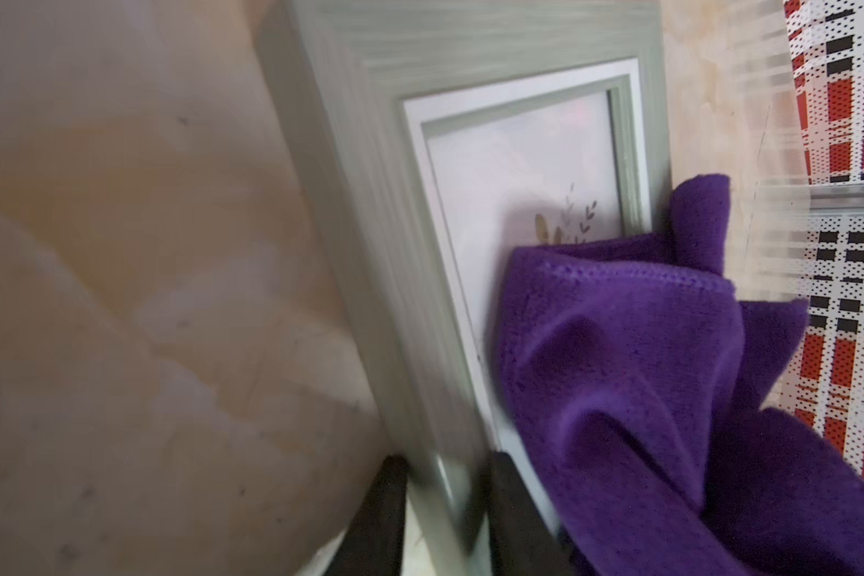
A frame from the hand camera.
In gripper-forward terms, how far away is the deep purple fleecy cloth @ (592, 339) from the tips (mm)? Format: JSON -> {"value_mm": 22}
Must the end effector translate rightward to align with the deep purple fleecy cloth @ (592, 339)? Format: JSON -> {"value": true}
